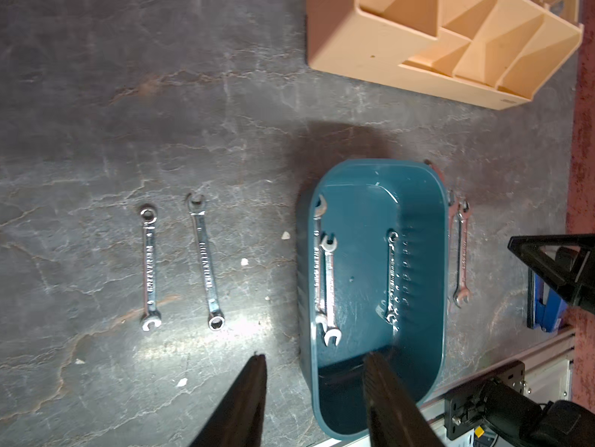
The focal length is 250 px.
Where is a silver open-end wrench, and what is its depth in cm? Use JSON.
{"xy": [329, 246], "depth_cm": 28.5}
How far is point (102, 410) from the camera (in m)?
0.211
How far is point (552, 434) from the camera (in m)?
0.318
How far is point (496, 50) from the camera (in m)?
0.322
